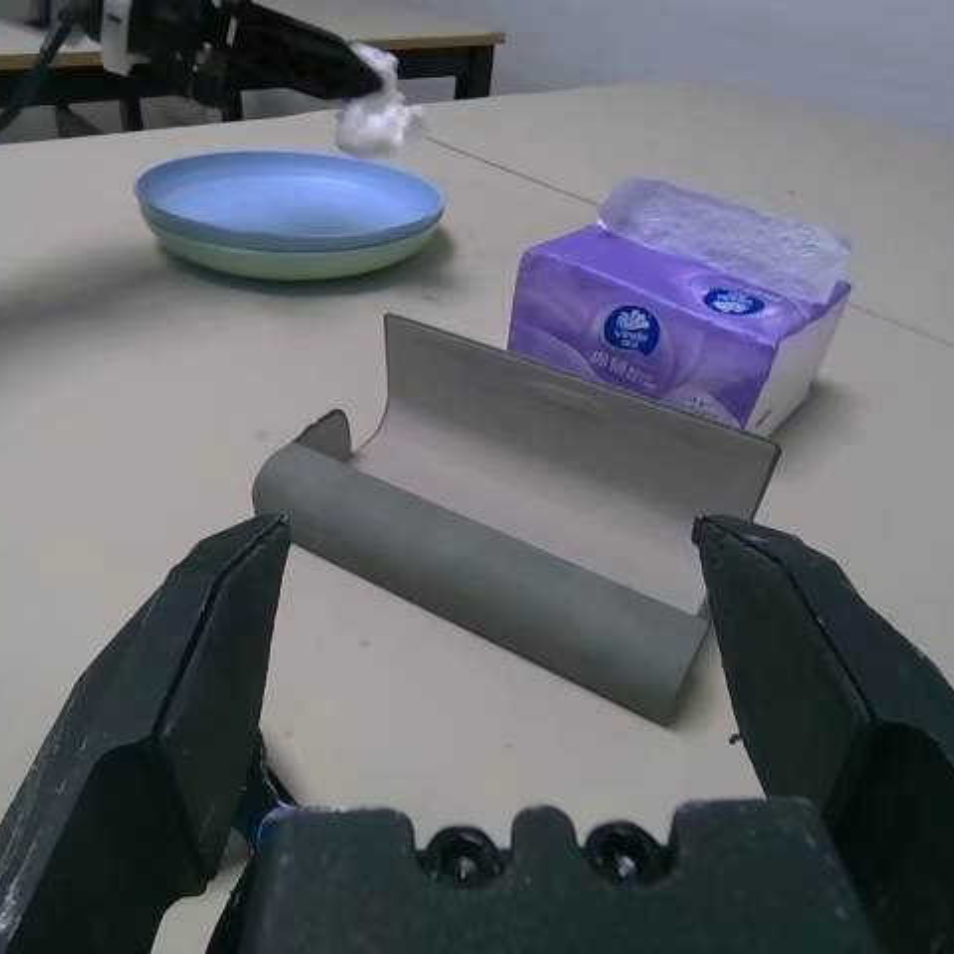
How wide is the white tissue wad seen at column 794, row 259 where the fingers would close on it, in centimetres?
2.8 cm
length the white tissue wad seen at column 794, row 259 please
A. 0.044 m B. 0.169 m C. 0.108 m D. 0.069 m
C
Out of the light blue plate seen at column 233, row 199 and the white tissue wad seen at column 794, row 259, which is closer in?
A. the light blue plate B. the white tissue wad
B
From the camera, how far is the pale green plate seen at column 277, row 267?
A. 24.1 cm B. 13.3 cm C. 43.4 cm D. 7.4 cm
C
